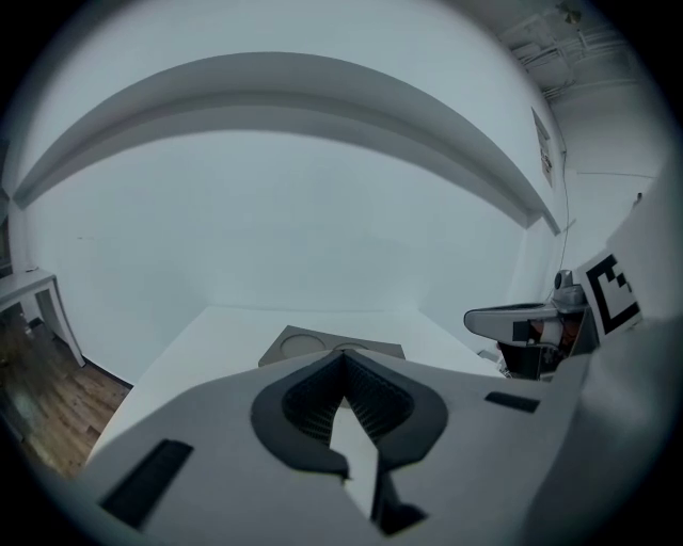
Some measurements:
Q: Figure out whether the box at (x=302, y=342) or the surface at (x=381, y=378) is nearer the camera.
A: surface at (x=381, y=378)
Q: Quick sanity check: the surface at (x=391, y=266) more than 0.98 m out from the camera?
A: No.
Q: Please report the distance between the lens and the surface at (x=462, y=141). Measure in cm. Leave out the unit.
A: 43.8
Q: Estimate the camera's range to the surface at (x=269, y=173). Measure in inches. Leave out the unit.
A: 15.7
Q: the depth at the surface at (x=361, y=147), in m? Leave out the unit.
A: 0.434
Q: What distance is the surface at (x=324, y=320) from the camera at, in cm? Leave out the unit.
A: 48.6
